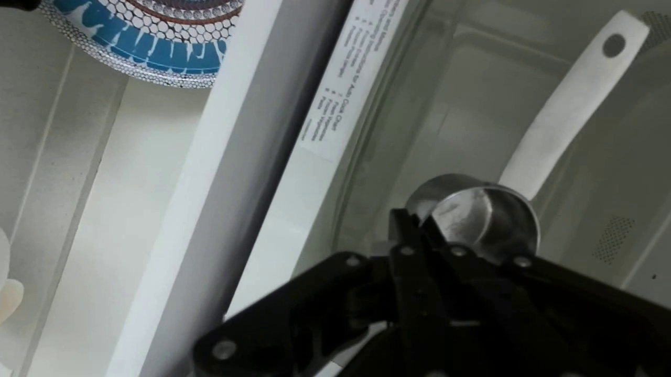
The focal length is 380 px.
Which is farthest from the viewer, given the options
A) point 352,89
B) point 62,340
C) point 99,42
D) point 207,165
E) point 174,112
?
point 62,340

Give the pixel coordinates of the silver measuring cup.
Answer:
(474, 212)

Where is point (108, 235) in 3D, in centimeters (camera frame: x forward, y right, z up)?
(64.9, -38.7, -7.7)

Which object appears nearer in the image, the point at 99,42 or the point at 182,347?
the point at 182,347

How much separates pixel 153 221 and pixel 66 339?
273 millimetres

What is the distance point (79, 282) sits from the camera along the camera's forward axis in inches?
26.10

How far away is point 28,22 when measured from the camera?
0.557 m

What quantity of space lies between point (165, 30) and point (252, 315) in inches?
21.43

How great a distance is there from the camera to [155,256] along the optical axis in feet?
0.662

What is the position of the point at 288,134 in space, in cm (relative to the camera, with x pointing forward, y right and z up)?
(25.1, -3.2, 3.6)

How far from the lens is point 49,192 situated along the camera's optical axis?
25.82 inches

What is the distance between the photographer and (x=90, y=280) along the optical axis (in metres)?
0.659

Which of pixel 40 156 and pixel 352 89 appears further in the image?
pixel 40 156

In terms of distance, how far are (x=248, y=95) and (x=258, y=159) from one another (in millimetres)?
47

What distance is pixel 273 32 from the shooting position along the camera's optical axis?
0.623 feet

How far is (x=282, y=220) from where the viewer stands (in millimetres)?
239

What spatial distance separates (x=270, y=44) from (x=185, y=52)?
1.346 feet

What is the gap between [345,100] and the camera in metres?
0.229
